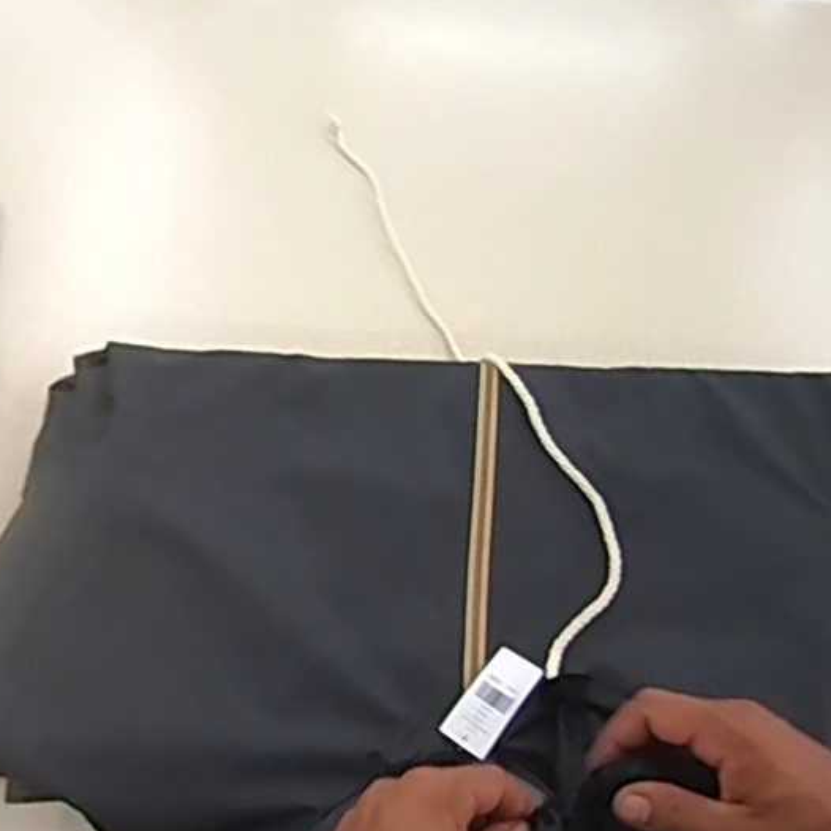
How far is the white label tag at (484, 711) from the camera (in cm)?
61.7
